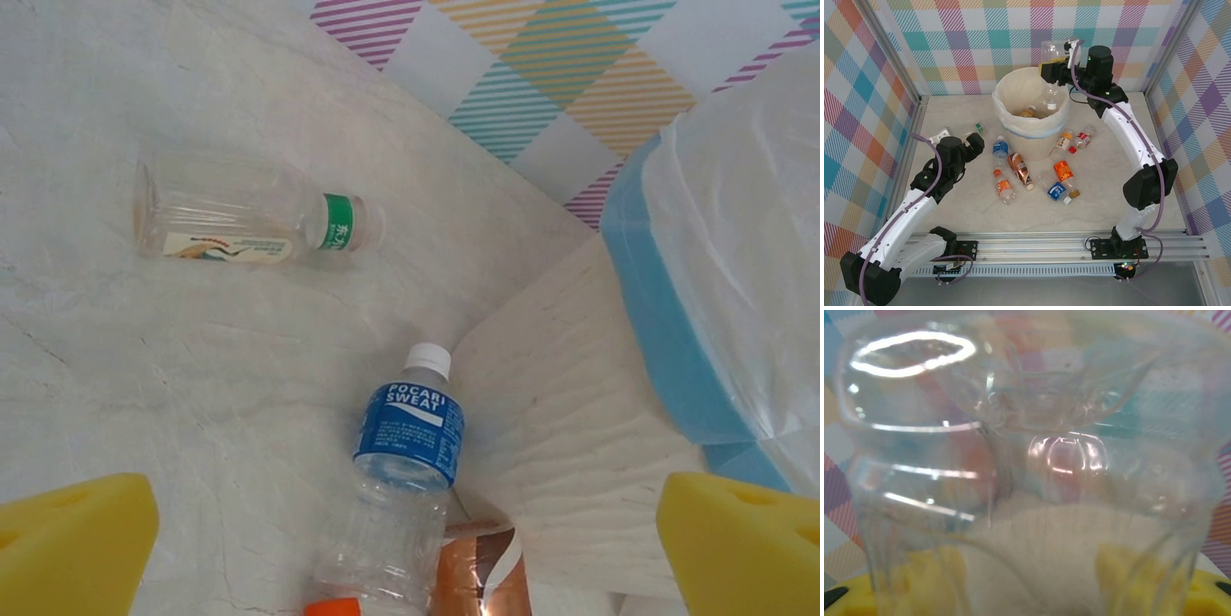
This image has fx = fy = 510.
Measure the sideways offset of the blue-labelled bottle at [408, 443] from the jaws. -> About 0.3 centimeters to the right, I think.
